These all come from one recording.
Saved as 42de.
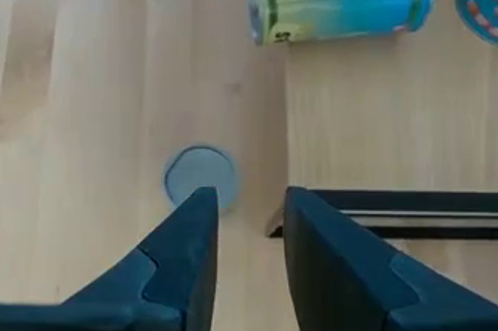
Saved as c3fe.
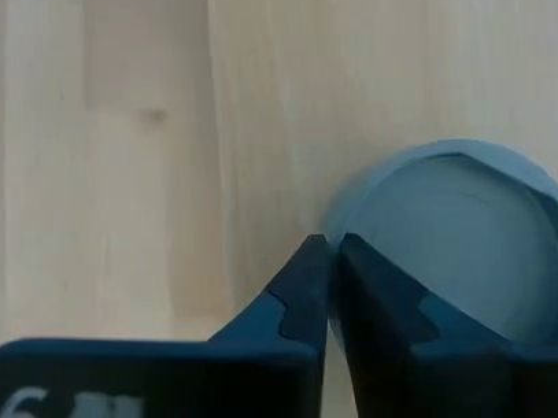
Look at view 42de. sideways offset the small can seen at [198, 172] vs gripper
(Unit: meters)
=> Left: 0.014 meters.
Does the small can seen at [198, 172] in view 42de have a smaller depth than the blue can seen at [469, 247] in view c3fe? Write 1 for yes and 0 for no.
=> 0
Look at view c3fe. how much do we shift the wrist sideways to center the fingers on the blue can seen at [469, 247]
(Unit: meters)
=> Right: 0.037 meters.
